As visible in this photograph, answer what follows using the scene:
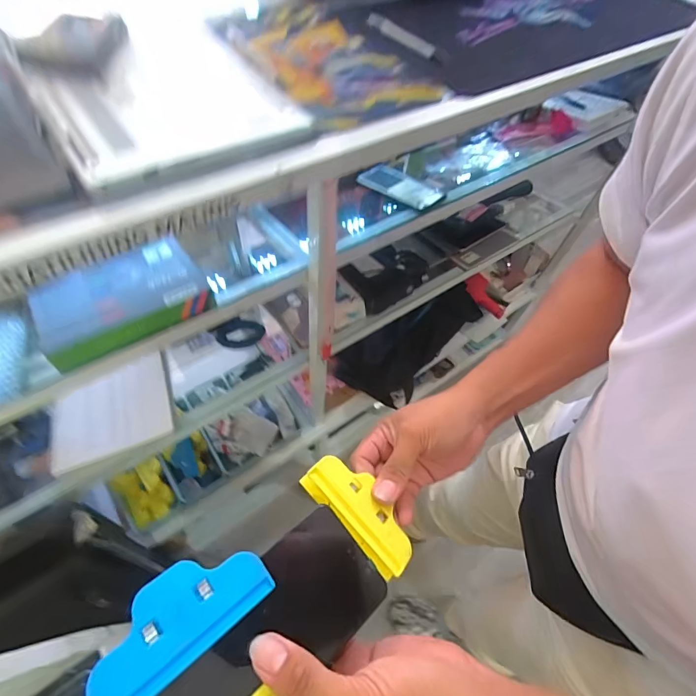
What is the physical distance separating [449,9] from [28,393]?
2.945 ft

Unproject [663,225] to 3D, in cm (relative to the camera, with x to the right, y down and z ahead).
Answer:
(17.3, -6.7, 21.4)

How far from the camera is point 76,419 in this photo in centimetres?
63.0

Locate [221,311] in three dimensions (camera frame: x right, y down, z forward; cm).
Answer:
(-16.7, -4.8, 51.5)

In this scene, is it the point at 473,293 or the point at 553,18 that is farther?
the point at 473,293

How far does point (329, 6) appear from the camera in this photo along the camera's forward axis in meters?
0.547

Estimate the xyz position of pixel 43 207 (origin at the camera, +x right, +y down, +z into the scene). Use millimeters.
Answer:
(-230, -106, 293)

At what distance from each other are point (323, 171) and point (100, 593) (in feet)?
2.333

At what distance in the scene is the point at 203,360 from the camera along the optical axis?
104.7 cm

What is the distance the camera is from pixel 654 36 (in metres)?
0.595

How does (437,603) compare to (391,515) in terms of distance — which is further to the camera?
(437,603)

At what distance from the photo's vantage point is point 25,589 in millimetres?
528

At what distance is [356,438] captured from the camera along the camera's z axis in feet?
4.329

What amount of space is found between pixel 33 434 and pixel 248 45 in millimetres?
666

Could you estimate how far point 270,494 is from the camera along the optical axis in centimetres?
117.3

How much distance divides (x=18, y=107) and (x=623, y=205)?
51.5 cm

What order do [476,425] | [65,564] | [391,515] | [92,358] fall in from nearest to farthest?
[391,515] < [476,425] < [92,358] < [65,564]

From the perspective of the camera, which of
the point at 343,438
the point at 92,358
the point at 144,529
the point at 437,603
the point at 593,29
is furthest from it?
the point at 343,438

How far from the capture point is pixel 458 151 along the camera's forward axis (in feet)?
2.549

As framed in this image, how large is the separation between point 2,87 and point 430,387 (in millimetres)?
1274

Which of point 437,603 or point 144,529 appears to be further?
point 437,603

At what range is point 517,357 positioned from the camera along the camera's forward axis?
0.373m

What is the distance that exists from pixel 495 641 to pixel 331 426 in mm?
567
